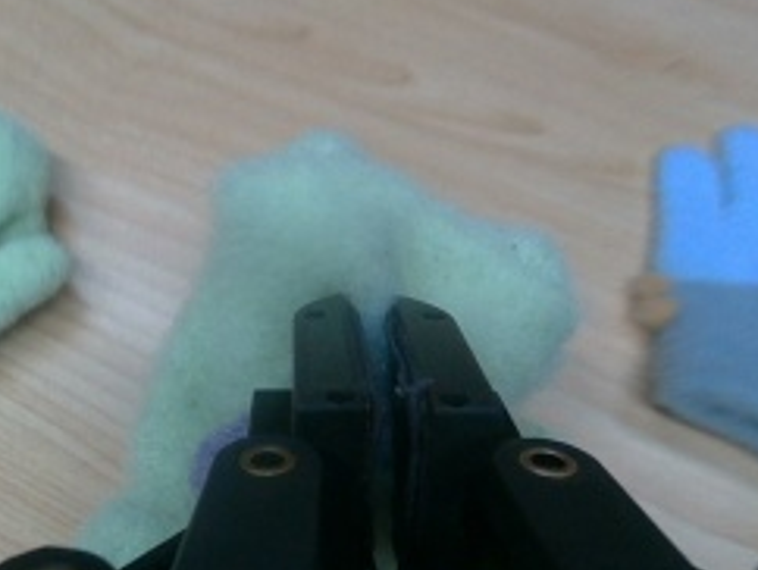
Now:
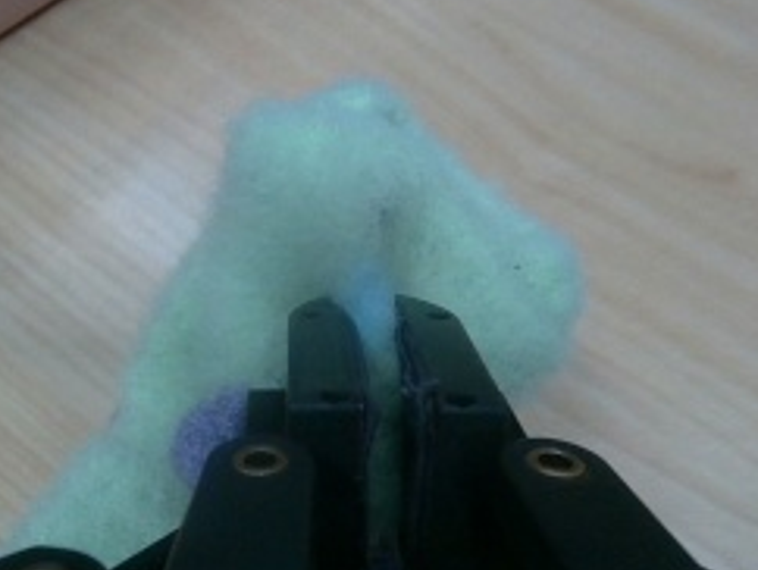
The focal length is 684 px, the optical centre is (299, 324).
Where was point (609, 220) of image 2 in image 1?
[193, 80]
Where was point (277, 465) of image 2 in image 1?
on the gripper
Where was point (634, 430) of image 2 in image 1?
[197, 227]
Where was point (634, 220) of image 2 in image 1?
[215, 77]
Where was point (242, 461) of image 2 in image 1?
on the gripper
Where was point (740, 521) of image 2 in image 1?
hidden
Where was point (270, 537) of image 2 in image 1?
on the gripper
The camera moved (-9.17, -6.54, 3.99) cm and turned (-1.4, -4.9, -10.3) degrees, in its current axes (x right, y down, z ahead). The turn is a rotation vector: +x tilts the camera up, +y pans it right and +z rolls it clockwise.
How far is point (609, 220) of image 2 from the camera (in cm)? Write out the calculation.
Match in image 1: (193, 80)
Lens distortion: small
Corrected for the turn = (193, 80) rotated by (1.4, 4.9, 10.3) degrees = (298, 53)
Disparity in x = 298 - 609 = -311 px
Pixels from centre = 298 - 299 = -1 px
Depth = (focal length * move right - pixels from centre * move ahead) / disparity = (684 * (-9.17) - (-1) * 3.99) / (-311) = (-6272.28 - (-3.99)) / (-311) = -6268.29 / (-311) = 20.2 cm
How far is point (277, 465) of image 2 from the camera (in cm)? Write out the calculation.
Match in image 1: it moves with the camera, so can't triangulate
Depth by eye ≈ 6.6 cm
